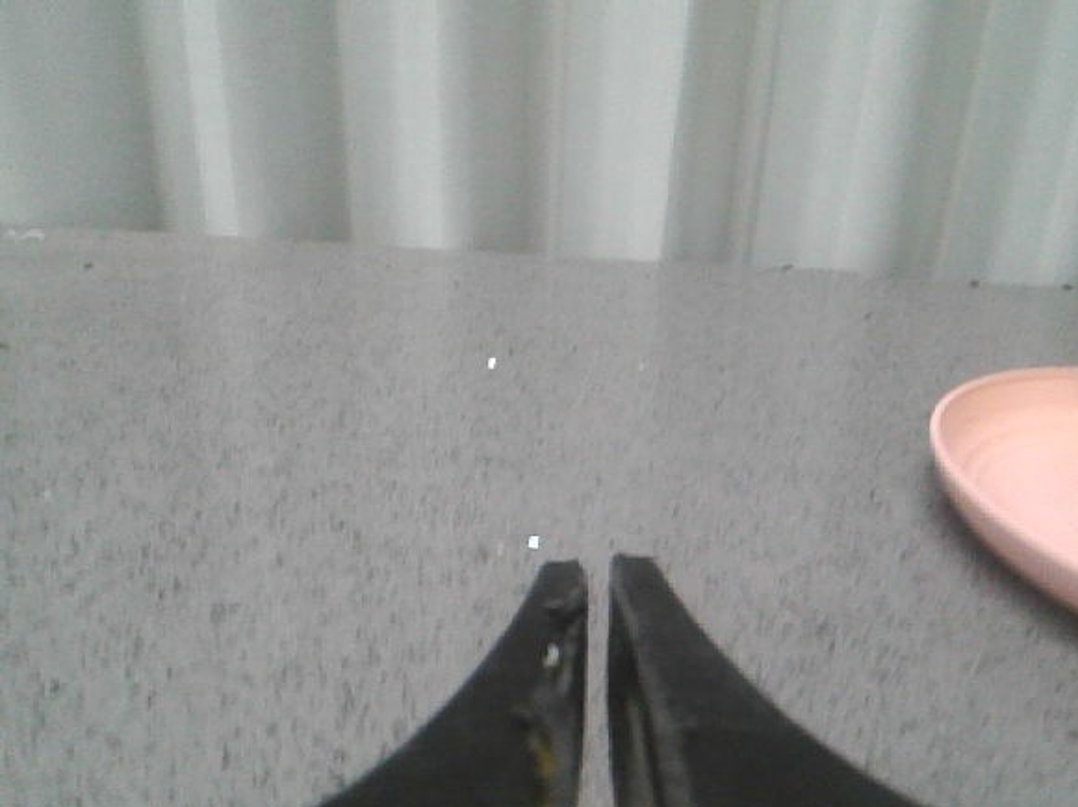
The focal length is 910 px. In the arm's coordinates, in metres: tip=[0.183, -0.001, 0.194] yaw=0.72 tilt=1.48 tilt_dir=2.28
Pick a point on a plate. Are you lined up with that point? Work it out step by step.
Plate: pixel (1039, 494)
Spot straight below the gripper: below the picture
Offset right in the picture ≈ 0.183 m
Offset up in the picture ≈ 0.212 m
Picture right, in the arm's axes = (cos(yaw), sin(yaw)) = (cos(0.72), sin(0.72)) = (0.752, 0.659)
Picture up, in the arm's axes = (-sin(yaw), cos(yaw)) = (-0.659, 0.752)
Move = offset right × picture right + offset up × picture up = 0.183 × (0.752, 0.659) + 0.212 × (-0.659, 0.752) = (-0.002, 0.280) m
New position = tip + move = (0.183, -0.001) + (-0.002, 0.280) = (0.181, 0.279) m
Length of the move = √((-0.002)² + 0.280²) = 0.280 m
Lined up (within 0.02 m)? 0.280 ≥ 0.02, so no
